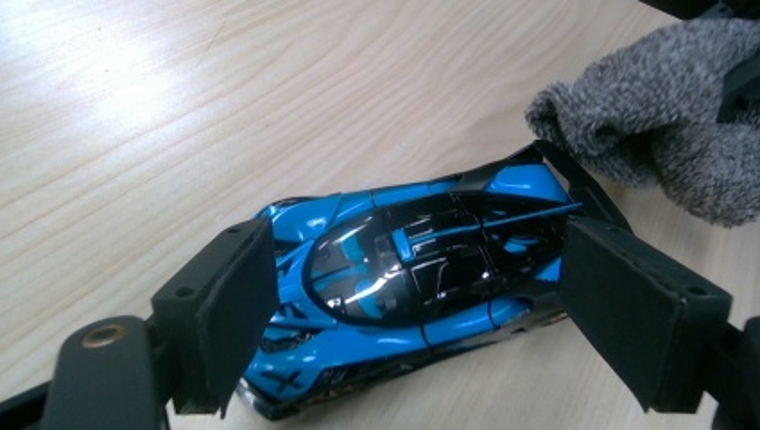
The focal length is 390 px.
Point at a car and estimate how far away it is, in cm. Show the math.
Pixel: (420, 264)
Endpoints: (389, 186), (449, 355)
Span in pixels = sqrt((449 - 389)^2 + (355 - 186)^2) = 179 px
Real span: about 6.4 cm
Depth = focal length * real span / span in pixels = 390 * 6.4 / 179 = 13.9 cm
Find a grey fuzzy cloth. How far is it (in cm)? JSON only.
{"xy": [631, 119], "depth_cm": 14.2}
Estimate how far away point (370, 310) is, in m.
0.123
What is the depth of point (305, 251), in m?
0.132
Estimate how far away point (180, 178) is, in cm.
16.9
